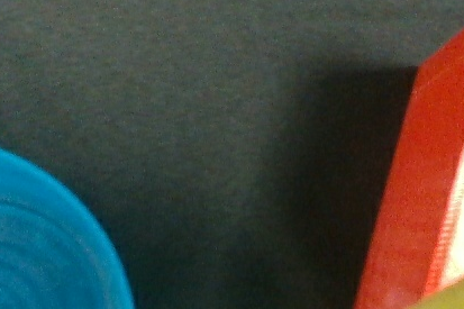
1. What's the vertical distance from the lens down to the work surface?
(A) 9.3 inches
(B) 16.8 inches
A
